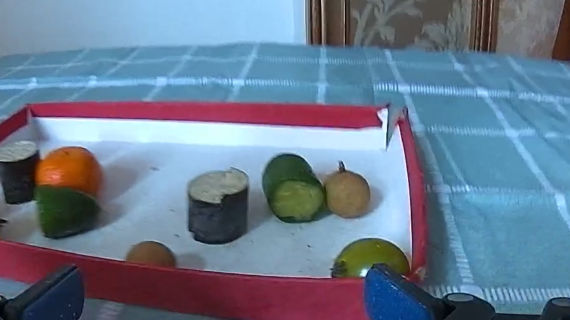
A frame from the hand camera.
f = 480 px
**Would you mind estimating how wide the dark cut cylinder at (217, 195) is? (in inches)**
1.3 inches

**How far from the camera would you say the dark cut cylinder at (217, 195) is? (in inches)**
10.1 inches

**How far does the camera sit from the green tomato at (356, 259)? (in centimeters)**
20.2 centimeters

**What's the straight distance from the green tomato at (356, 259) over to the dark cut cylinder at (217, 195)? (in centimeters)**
8.5 centimeters

